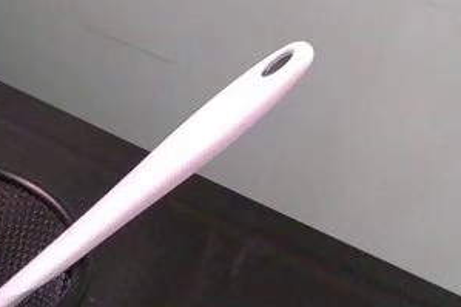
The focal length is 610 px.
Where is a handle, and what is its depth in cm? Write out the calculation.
Pixel: (213, 127)
Edge pixels: (132, 170), (157, 200)
Span in pixels = sqrt((157 - 132)**2 + (200 - 170)**2) = 39 px
Actual span ~ 1.1 cm
Distance = focal length * actual span / span in pixels = 610 * 1.1 / 39 = 17.2 cm
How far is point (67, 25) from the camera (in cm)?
78.2
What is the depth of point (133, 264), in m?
0.345
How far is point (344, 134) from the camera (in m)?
0.722
